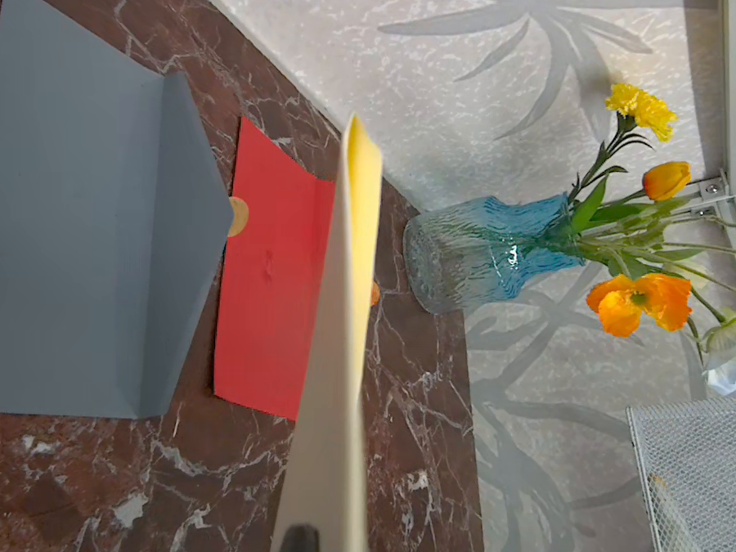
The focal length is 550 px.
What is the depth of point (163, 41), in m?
0.411
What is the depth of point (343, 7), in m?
0.531
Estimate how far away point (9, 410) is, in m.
0.262
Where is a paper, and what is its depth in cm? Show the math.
Position in the image: (96, 201)
Edges: (58, 415), (126, 57)
Size in pixels = sqrt((126 - 58)**2 + (415 - 57)**2) = 364 px
Actual size ~ 21.8 cm
Depth = focal length * actual size / size in pixels = 550 * 21.8 / 364 = 32.9 cm
